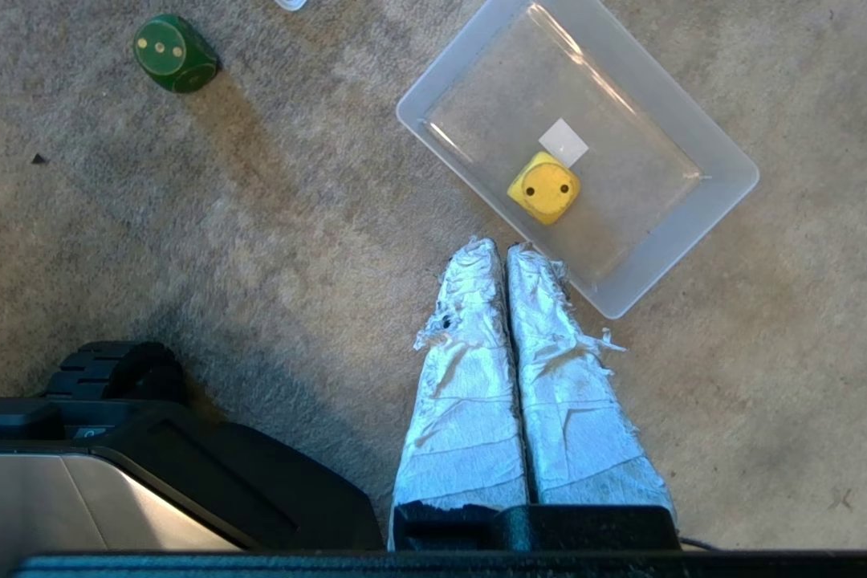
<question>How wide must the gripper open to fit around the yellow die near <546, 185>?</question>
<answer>5.3 cm</answer>
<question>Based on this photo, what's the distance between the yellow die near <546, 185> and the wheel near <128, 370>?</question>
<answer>40.6 cm</answer>
